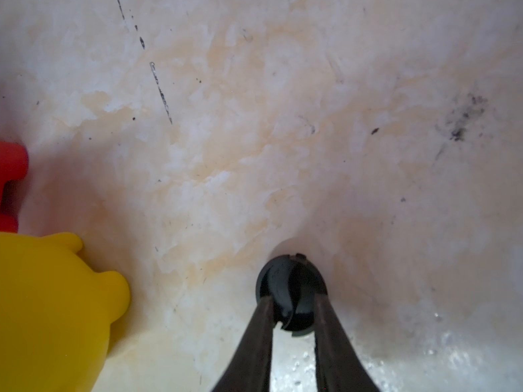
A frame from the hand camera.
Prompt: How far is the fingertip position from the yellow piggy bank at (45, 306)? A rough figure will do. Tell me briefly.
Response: Measured from the fingertips, the yellow piggy bank at (45, 306) is 4 inches away.

